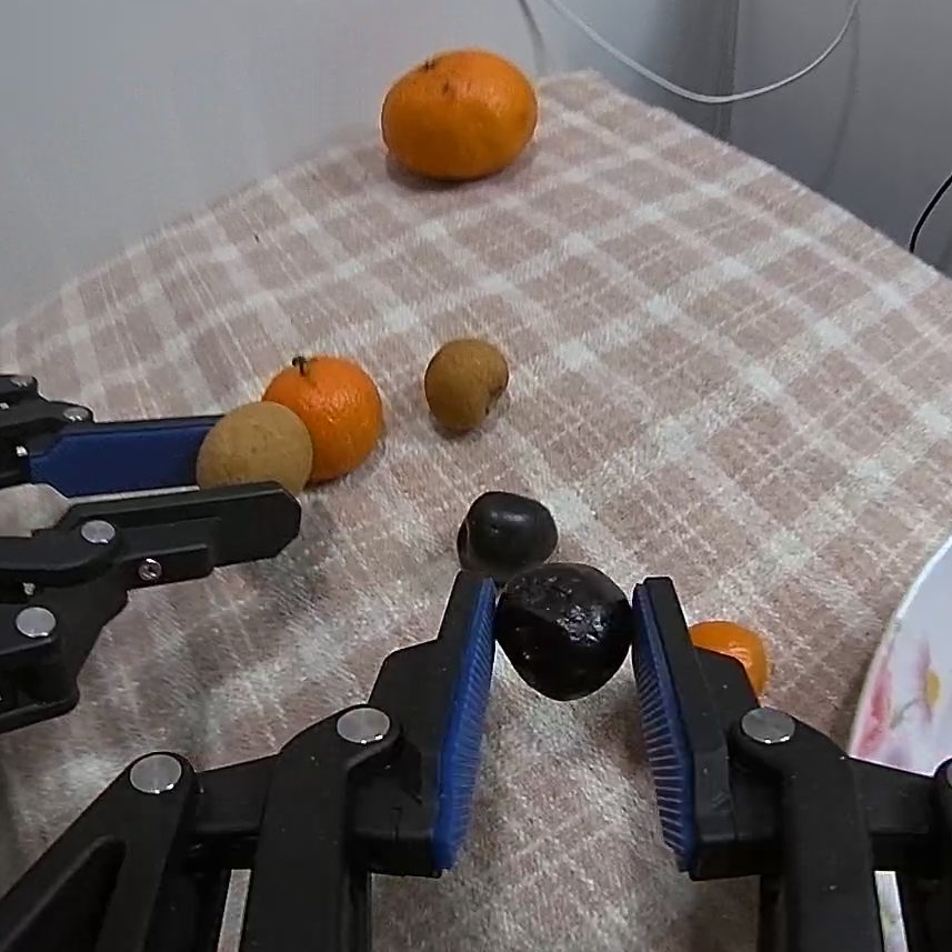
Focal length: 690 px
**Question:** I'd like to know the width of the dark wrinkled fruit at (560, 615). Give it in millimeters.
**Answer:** 23 millimeters

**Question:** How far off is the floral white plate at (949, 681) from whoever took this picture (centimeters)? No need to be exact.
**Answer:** 13 centimeters

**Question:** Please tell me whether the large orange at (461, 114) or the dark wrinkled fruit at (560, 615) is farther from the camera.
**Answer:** The large orange

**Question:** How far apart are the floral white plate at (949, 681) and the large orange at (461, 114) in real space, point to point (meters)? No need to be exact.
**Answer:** 0.27 meters

